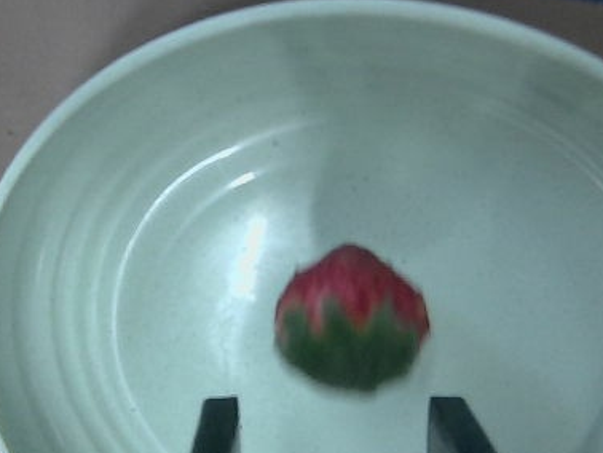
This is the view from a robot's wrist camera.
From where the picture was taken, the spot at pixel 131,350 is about 0.20 m away.
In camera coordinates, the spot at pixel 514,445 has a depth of 0.20 m.
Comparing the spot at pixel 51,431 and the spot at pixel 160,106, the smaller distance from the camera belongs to the spot at pixel 160,106.
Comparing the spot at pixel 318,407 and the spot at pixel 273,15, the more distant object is the spot at pixel 318,407.
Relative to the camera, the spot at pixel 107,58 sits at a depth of 0.17 m.
